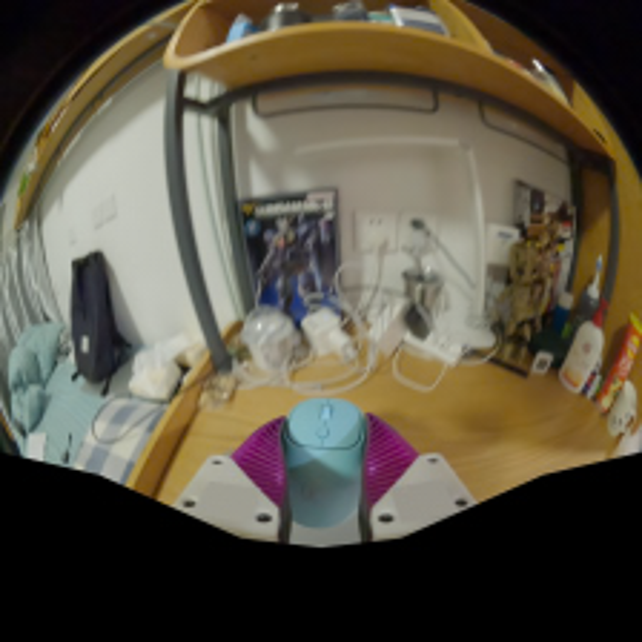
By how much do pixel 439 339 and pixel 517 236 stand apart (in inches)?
11.74

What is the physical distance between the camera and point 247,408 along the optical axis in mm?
388

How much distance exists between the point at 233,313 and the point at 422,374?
470 millimetres

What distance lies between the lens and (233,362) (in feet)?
1.520

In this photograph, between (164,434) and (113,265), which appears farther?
(113,265)

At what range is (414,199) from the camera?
0.449m

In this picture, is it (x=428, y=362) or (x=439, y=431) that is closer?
(x=439, y=431)

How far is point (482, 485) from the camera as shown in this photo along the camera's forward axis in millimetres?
217

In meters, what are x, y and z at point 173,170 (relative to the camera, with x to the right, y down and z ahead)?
(-0.219, -0.221, 0.270)

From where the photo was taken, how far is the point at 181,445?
317 mm

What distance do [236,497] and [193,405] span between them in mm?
378

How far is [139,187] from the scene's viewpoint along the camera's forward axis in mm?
494

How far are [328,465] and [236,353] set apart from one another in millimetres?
404

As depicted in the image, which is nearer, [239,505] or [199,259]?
[239,505]

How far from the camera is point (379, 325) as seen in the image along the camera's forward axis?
435 mm

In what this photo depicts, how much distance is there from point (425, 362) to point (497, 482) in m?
0.274

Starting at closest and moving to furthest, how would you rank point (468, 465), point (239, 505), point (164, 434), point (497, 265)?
point (239, 505), point (468, 465), point (164, 434), point (497, 265)

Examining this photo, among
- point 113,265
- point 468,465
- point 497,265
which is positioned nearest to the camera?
point 468,465

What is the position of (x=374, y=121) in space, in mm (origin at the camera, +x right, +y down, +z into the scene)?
(105, -399, 376)

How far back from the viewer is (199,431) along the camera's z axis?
1.128 feet

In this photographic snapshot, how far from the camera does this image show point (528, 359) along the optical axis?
396 mm

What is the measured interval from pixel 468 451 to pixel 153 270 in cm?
87.2

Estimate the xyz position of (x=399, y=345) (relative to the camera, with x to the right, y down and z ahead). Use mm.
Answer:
(157, 51, 487)
